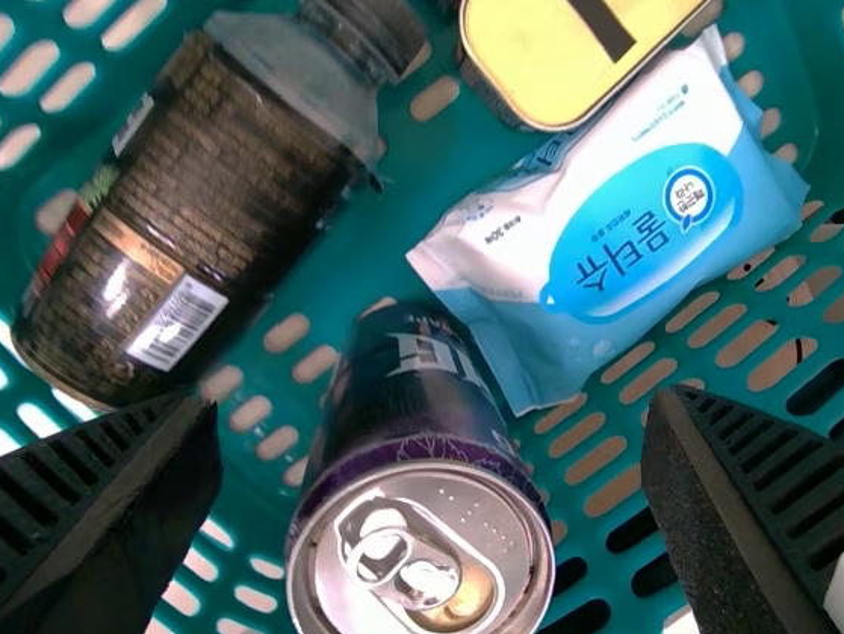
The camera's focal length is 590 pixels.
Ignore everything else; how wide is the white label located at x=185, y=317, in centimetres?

Best guess: 1.4 cm.

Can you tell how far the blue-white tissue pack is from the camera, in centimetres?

20.5 cm or so.

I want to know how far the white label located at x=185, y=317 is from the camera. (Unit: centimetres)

18.3 cm.

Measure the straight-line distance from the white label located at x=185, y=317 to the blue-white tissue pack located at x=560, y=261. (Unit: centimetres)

It comes to 12.4 cm.

